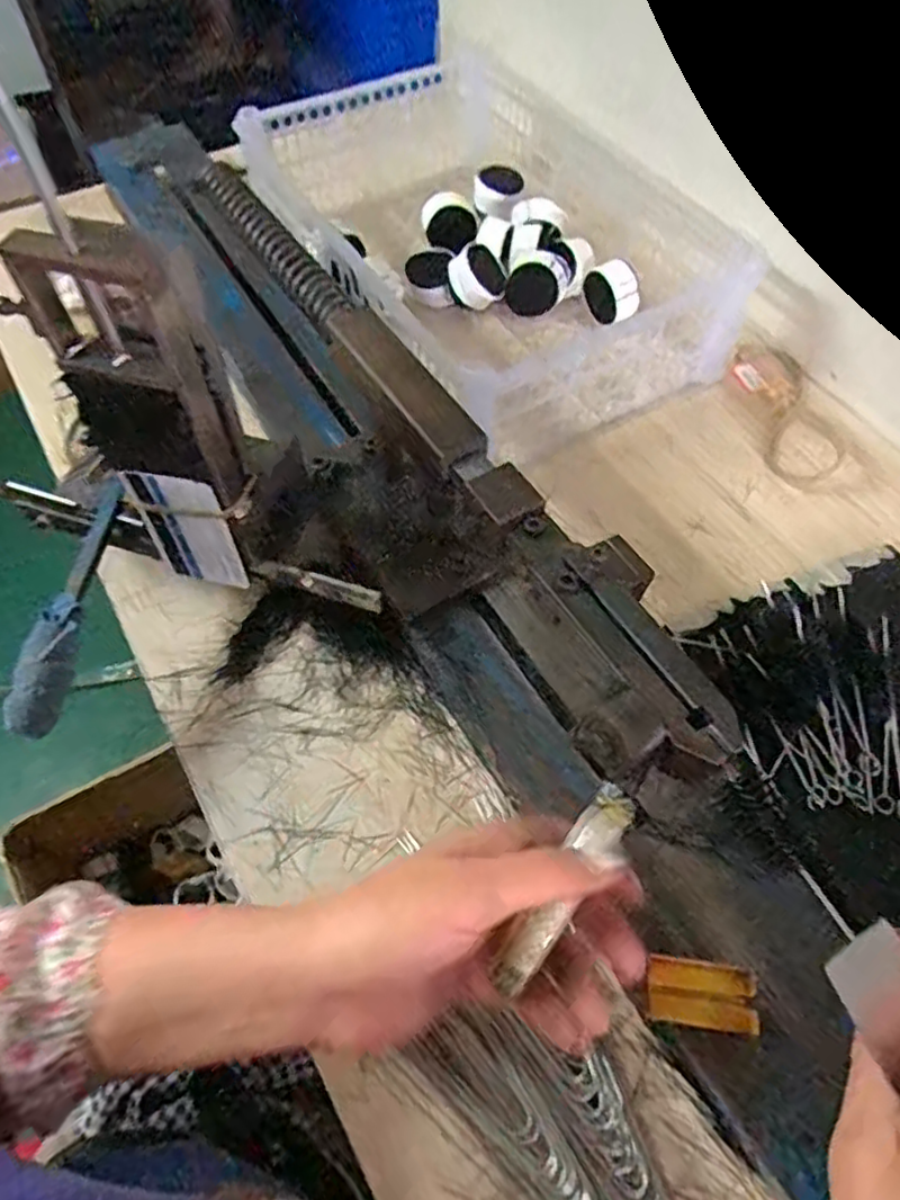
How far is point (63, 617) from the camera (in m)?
0.409
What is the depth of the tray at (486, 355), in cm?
63.4
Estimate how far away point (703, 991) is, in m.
0.342
